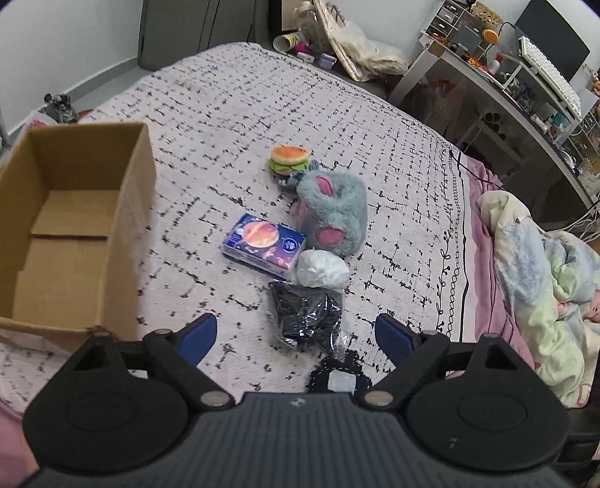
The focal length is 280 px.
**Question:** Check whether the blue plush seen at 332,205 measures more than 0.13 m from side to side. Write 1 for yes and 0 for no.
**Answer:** 0

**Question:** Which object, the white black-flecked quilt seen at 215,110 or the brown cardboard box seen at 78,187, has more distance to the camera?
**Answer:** the white black-flecked quilt

